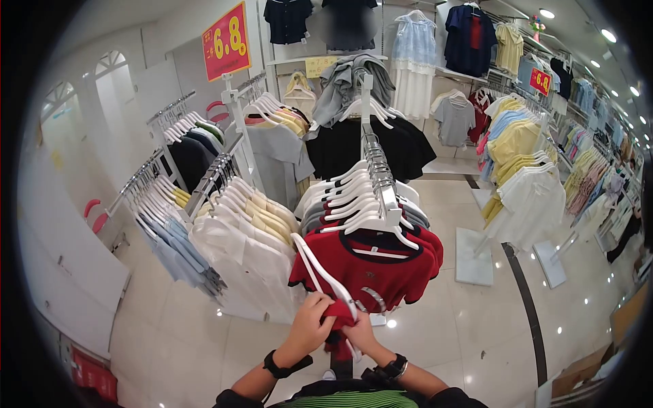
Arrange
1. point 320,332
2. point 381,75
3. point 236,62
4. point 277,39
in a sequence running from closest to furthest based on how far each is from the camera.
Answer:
point 320,332, point 236,62, point 381,75, point 277,39

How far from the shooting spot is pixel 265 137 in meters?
0.802

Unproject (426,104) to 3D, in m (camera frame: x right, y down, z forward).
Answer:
(0.936, -1.024, 1.945)

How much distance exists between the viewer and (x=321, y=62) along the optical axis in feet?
5.357

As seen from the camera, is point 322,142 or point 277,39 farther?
point 277,39

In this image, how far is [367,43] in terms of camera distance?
1472 mm

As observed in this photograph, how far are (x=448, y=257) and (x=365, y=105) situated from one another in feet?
5.417

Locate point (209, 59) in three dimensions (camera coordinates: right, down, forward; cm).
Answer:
(-45.0, -49.2, 50.8)

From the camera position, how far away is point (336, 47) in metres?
1.566

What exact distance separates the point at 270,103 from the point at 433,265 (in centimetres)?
90.1

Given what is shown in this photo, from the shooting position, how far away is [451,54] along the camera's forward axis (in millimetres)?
1558

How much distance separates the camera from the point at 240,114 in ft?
2.087

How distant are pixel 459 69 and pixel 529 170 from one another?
1.488 metres

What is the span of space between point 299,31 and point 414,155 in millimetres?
1663

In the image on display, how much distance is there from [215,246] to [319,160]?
0.510 meters

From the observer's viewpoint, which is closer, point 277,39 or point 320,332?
point 320,332

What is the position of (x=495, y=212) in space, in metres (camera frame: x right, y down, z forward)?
(1.024, 0.075, 1.105)

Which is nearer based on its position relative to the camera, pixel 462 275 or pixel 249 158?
pixel 249 158

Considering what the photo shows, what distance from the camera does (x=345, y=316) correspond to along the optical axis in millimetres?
335

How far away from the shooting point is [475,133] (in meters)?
1.989

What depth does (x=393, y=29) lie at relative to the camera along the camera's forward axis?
1546mm

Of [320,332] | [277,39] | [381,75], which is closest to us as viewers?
[320,332]

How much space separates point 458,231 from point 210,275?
2087mm
